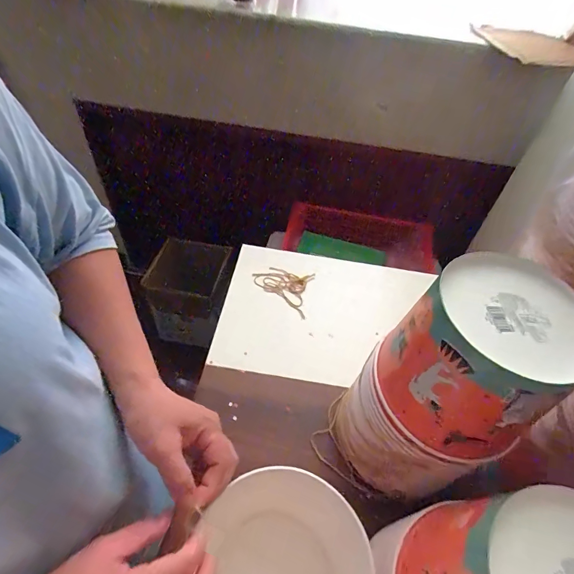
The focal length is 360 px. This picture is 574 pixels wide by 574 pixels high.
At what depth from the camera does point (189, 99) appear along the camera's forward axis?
999 millimetres

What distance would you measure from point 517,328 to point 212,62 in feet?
3.00

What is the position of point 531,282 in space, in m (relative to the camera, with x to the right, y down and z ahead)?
(0.220, -0.004, 0.327)

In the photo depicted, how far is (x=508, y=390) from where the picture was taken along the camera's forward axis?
0.890 feet

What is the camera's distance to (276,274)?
2.304ft

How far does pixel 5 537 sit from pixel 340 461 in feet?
1.25

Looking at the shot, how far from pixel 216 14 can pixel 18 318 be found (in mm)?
916

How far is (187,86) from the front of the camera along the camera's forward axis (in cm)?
97.4

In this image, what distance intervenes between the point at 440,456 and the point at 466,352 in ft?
0.44

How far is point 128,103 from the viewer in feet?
3.37

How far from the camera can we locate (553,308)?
1.021 ft

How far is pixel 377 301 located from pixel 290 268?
0.18 meters

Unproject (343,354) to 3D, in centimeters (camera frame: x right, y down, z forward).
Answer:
(9.5, 11.2, 60.8)

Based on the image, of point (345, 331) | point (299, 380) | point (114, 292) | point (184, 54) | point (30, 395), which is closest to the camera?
point (30, 395)

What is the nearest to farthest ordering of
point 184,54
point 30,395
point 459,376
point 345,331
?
1. point 30,395
2. point 459,376
3. point 345,331
4. point 184,54

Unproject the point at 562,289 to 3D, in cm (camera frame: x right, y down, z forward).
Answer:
(24.1, 0.2, 31.9)

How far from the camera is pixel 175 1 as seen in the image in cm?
87.8

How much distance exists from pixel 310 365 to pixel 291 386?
0.159 feet

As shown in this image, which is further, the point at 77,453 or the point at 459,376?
the point at 459,376

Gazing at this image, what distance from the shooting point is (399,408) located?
356 millimetres

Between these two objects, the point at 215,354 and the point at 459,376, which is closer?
the point at 459,376

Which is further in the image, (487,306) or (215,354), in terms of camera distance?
(215,354)

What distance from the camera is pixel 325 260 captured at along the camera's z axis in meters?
0.76
